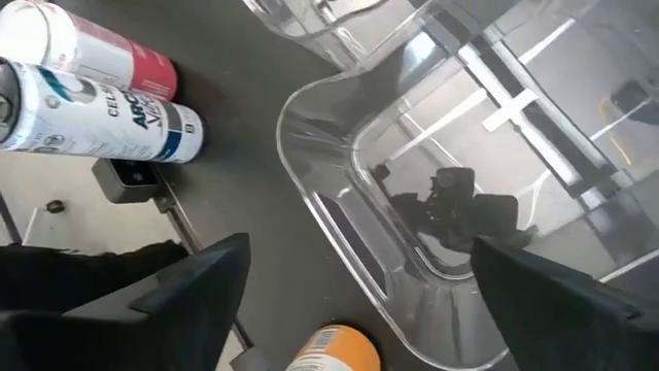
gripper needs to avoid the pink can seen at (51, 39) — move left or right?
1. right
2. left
1. right
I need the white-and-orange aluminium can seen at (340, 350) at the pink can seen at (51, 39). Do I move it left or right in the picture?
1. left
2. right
1. left
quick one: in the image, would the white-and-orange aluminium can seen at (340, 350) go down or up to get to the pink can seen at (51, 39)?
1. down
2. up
2. up
